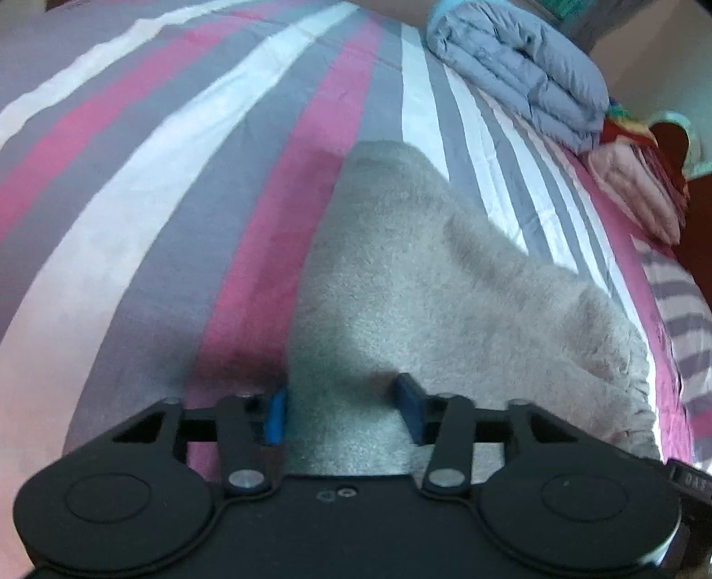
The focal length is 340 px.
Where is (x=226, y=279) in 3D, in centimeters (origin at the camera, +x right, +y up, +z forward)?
(-6.7, 0.5, 16.6)

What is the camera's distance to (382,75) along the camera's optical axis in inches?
16.97

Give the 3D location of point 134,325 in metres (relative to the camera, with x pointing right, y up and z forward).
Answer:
(-0.104, -0.016, 0.133)

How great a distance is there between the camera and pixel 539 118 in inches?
28.57

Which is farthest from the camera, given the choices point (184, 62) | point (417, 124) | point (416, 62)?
point (416, 62)

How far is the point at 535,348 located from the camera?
0.632 ft

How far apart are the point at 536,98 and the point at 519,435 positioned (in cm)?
93.0

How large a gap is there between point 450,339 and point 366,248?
67 mm

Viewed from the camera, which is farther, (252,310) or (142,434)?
(252,310)

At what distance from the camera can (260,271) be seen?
0.18 metres

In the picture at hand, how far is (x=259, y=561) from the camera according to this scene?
0.04 meters

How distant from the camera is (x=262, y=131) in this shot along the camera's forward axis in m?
0.25

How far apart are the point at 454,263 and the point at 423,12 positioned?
1629 mm

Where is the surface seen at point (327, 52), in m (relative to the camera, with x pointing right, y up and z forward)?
(-0.042, 0.352, 0.410)

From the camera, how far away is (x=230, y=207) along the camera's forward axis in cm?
19.2

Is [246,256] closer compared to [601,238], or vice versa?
[246,256]

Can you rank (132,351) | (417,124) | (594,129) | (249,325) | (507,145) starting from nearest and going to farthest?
(132,351), (249,325), (417,124), (507,145), (594,129)

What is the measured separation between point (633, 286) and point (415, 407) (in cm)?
63.6

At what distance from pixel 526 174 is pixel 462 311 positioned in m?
0.38

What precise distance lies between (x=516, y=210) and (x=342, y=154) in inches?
8.74

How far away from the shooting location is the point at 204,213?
182mm

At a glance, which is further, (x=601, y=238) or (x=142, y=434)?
(x=601, y=238)

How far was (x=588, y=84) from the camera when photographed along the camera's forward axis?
1.982 feet
